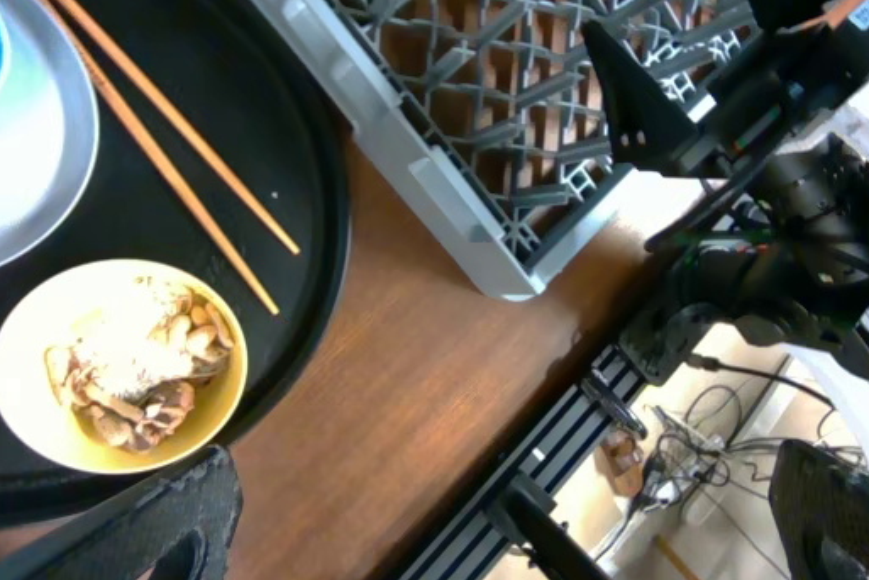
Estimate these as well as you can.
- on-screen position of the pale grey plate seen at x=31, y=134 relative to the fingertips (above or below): Above
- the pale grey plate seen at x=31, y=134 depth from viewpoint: 0.313 meters
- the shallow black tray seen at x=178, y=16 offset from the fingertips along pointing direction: 0.302 meters
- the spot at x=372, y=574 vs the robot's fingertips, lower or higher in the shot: Lower
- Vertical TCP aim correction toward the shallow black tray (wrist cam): Up
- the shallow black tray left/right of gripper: Left
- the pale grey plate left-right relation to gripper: Left
